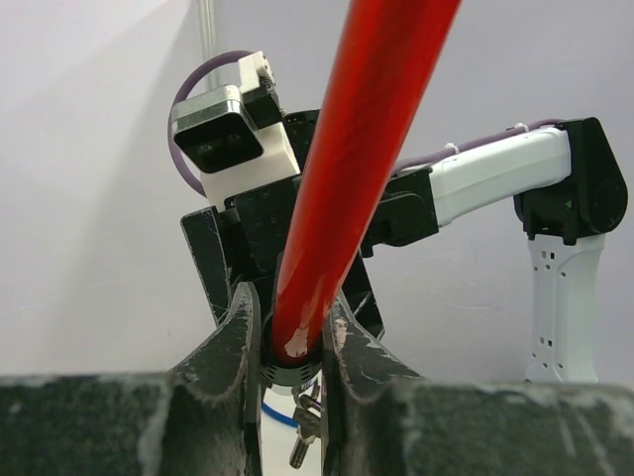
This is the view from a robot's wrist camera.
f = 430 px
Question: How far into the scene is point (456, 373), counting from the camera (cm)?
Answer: 91.0 centimetres.

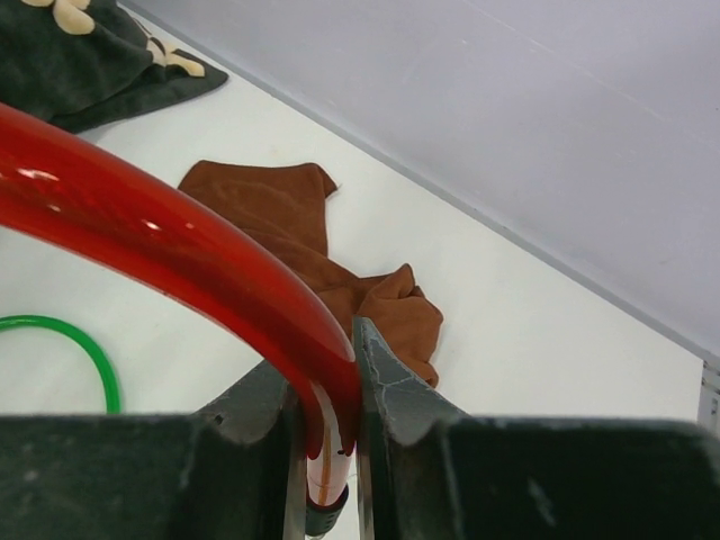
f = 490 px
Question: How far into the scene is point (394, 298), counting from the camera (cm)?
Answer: 50.5 centimetres.

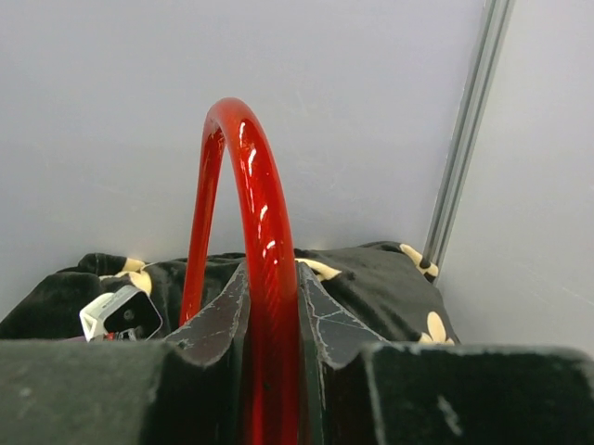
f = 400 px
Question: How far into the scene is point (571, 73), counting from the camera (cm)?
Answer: 59.9 centimetres.

